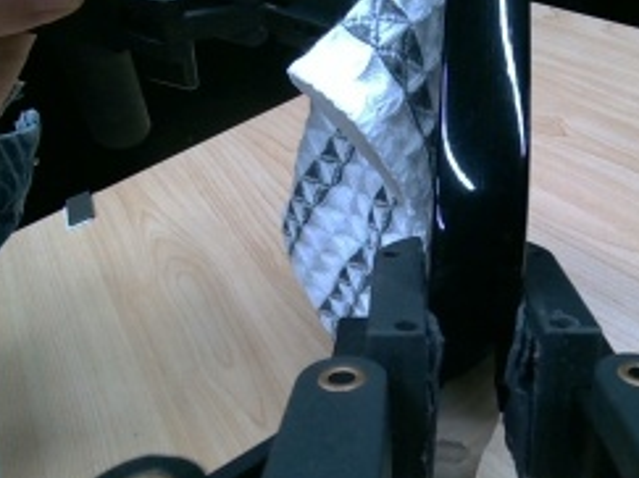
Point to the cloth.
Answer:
[364,177]

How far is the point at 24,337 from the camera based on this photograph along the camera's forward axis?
40.5cm

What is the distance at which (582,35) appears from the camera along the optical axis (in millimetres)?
522

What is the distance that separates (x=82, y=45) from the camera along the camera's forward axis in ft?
0.698

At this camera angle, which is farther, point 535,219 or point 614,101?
point 614,101

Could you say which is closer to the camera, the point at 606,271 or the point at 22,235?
the point at 606,271

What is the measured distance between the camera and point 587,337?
0.229 ft

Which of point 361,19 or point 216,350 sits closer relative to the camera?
point 361,19

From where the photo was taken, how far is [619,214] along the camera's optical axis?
33.2 centimetres

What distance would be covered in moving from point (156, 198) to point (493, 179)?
445mm

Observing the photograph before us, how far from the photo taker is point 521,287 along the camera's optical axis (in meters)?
0.083

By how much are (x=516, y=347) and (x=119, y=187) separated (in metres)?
0.493

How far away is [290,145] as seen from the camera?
0.506 m

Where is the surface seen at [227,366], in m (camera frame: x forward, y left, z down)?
(0.334, 0.050, 0.072)

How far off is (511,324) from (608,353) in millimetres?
15

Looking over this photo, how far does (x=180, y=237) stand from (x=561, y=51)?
1.237 feet

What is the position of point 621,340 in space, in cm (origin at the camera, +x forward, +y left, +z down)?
(26.7, -15.2, 5.1)

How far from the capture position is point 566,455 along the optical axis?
0.243 ft

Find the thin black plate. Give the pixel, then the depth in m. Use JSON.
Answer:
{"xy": [487, 127], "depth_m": 0.079}
